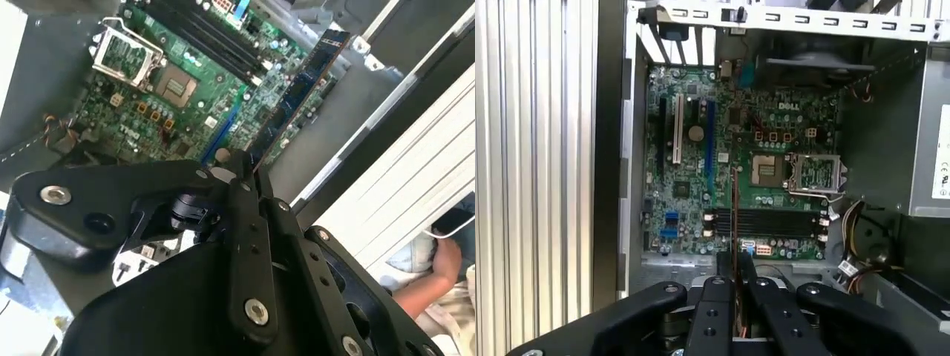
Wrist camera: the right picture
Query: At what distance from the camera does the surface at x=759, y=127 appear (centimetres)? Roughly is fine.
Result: The depth is 37 cm.
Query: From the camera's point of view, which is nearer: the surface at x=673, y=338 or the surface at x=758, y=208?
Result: Pretty sure it's the surface at x=673, y=338.
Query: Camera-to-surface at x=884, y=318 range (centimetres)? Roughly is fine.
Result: About 9 cm from the camera.
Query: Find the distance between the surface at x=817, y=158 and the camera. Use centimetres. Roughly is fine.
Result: Its depth is about 37 cm.
